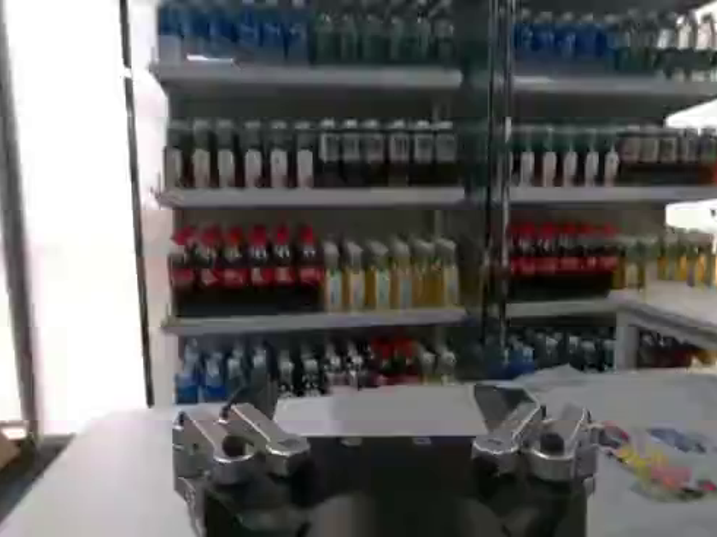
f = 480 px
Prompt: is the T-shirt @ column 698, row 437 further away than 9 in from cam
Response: yes

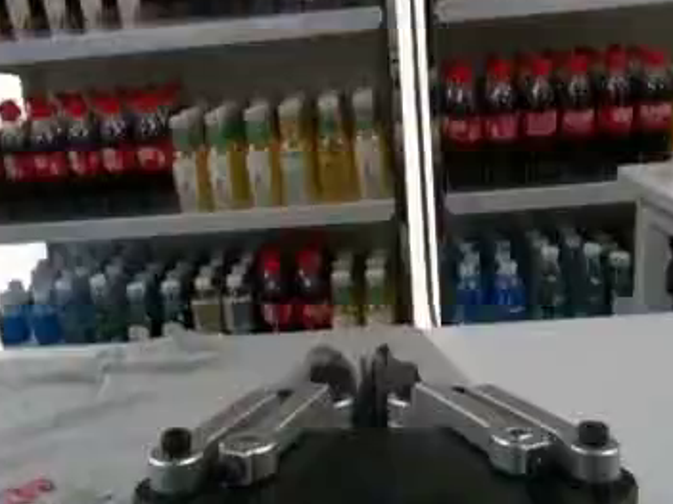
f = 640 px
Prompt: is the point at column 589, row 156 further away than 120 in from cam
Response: no

